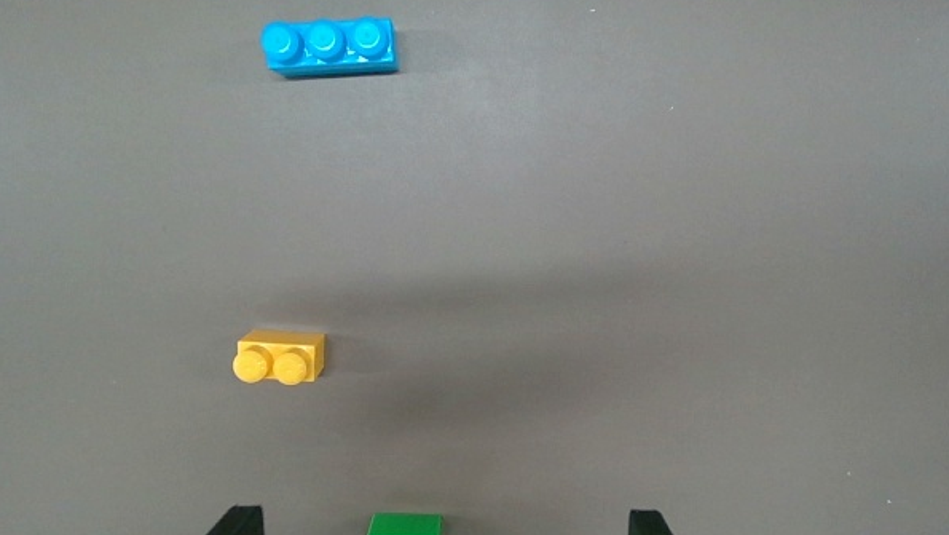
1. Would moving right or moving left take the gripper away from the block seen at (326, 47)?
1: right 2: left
1: right
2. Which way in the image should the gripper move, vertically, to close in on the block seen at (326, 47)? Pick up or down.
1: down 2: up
2: up
